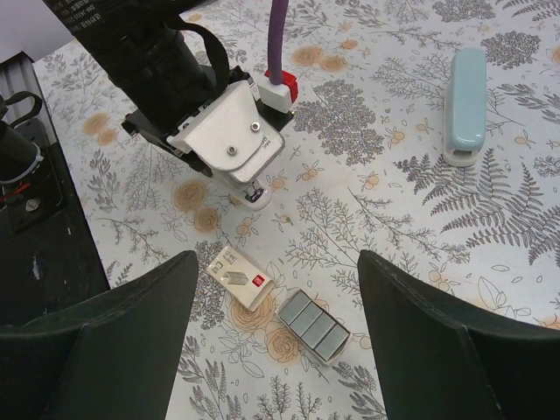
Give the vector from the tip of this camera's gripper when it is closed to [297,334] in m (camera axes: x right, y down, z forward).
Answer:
(0.015, 0.074, 0.115)

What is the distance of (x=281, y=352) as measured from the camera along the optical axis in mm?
273

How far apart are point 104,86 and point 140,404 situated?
0.541 m

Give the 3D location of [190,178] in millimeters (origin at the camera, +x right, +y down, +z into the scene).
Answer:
(-101, -40, 385)

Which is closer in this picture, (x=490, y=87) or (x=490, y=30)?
(x=490, y=87)

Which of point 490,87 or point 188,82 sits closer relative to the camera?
point 188,82

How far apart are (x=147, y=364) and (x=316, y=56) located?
1.411 feet

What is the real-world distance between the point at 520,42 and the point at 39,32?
0.747 meters

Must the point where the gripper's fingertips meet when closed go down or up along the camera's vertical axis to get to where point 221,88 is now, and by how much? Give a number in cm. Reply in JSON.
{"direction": "up", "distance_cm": 10.3}

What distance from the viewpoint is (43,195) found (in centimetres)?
42.0

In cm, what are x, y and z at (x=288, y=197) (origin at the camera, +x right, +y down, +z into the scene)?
(0.8, -1.6, 34.3)

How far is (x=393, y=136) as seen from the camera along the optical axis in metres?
0.351

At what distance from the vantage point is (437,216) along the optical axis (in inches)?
11.76

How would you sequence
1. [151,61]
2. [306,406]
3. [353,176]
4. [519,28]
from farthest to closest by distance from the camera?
[519,28] > [353,176] > [306,406] > [151,61]

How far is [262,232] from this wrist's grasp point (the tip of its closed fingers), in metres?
0.181

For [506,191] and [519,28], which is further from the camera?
[519,28]

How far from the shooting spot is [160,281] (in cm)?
10.5

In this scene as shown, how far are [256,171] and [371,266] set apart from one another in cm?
9.9

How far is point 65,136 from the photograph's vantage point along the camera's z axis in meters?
0.476

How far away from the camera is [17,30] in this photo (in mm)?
592

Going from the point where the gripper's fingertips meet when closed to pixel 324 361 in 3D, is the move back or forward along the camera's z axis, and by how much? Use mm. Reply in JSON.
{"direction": "forward", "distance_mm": 103}

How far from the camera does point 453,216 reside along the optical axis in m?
0.295

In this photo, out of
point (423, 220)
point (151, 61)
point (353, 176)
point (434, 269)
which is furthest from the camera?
point (353, 176)

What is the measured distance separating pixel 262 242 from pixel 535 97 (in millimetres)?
304

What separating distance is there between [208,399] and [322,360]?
96 millimetres

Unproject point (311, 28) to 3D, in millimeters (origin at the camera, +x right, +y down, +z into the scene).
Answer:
(42, -256, 471)

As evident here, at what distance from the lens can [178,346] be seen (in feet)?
0.402
